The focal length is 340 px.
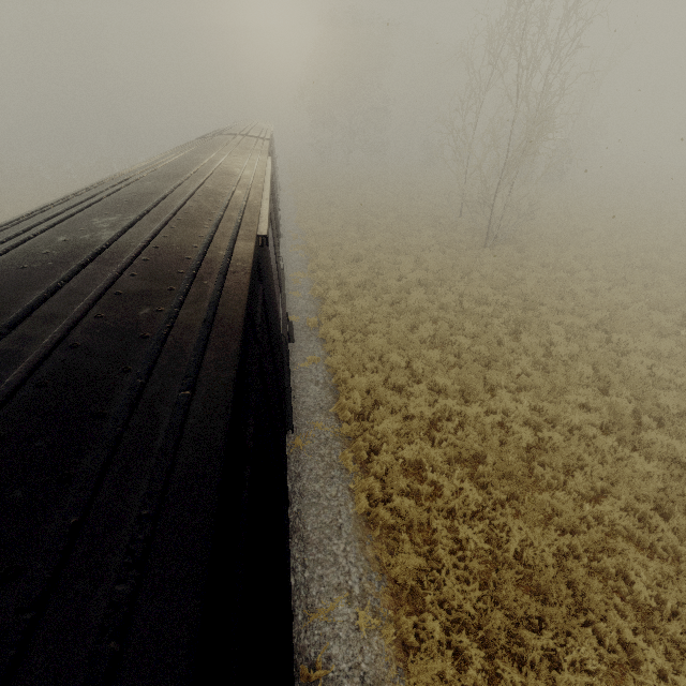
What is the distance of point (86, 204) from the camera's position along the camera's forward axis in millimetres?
4453

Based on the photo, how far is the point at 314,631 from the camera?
495 centimetres

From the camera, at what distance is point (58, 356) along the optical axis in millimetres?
1880

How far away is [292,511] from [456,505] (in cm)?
315

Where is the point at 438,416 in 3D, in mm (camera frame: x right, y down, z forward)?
(2482, 1900, 8875)

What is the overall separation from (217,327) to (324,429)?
606cm

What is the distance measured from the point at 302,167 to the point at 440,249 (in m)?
30.9

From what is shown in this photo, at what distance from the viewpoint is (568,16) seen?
14.9 metres

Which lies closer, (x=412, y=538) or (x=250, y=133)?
(x=412, y=538)

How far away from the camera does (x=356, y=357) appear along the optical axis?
407 inches

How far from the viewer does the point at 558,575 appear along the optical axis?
18.8 feet

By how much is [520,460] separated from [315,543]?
15.5 feet

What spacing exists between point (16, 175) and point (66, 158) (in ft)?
63.4

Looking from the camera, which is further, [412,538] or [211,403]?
[412,538]

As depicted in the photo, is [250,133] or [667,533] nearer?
[667,533]

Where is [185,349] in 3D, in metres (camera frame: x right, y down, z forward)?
(-0.96, 0.04, 2.11)

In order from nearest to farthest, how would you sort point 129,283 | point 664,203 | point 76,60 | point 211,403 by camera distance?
point 211,403, point 129,283, point 664,203, point 76,60

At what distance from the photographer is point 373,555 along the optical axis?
5.97 meters

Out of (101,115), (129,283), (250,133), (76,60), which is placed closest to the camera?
(129,283)
